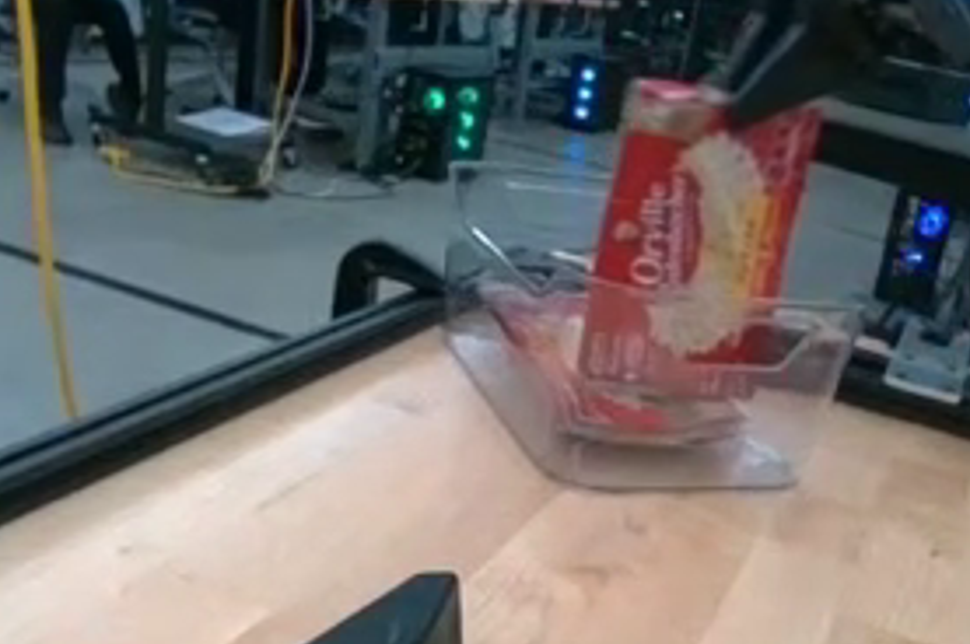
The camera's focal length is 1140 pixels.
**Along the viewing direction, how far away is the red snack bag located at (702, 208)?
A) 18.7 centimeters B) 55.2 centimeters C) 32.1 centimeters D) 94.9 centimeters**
B)

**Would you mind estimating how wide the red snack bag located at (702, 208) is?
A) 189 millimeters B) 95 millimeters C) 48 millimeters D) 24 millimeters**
B)

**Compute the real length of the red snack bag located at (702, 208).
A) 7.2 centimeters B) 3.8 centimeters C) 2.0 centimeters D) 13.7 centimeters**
D)

